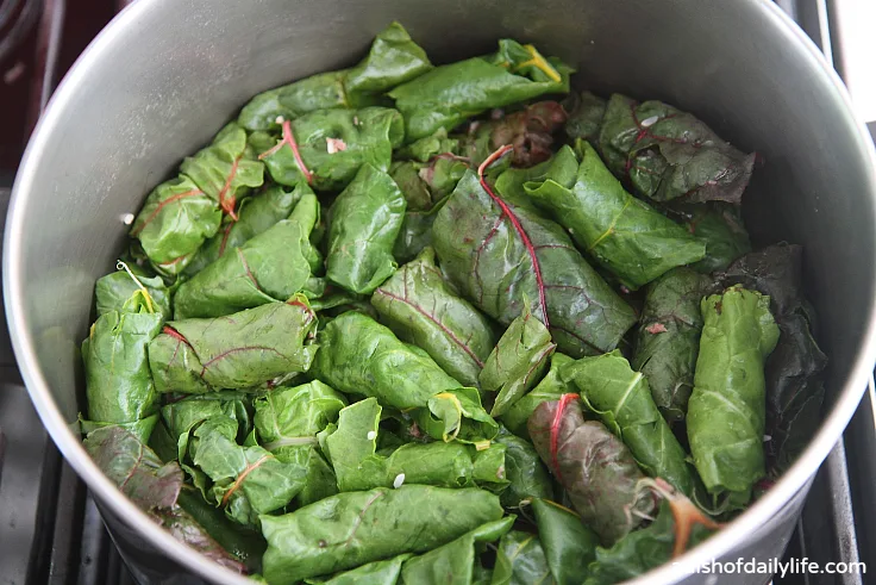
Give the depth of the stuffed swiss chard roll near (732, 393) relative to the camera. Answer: 404 mm
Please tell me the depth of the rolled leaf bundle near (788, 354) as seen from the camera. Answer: 414 mm
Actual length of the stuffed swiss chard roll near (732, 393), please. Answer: 78 mm
